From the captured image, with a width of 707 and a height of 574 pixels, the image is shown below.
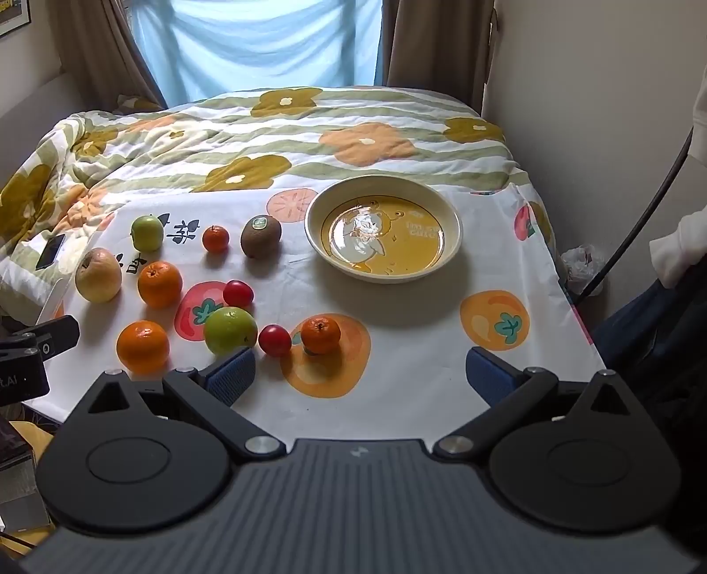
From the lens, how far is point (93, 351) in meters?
0.304

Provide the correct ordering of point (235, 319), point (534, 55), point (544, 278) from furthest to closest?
point (534, 55), point (544, 278), point (235, 319)

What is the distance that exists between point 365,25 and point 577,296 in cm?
150.1

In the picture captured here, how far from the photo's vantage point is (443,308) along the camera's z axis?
36.6 centimetres

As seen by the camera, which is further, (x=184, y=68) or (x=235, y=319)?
(x=184, y=68)

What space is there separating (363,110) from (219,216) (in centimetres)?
85.3

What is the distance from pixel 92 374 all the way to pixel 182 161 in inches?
33.44

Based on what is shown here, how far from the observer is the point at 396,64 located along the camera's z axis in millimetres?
1319

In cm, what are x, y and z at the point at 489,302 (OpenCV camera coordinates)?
(15.8, 3.7, 37.1)

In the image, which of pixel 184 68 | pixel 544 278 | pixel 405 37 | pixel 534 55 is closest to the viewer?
pixel 544 278

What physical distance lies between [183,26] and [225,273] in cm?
162.0

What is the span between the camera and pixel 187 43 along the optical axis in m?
1.223

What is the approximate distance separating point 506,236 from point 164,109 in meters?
1.832

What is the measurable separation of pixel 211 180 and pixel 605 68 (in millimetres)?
1171

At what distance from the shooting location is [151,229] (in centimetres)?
39.3

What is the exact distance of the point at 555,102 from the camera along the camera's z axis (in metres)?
0.854

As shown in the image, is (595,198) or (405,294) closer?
(405,294)

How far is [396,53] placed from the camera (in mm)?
1272

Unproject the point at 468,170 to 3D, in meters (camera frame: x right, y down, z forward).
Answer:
(0.312, -0.285, 0.864)

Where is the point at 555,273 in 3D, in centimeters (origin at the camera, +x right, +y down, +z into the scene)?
(22.5, 0.2, 32.7)

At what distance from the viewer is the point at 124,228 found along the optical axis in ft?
1.474

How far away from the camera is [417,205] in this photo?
1.541 ft
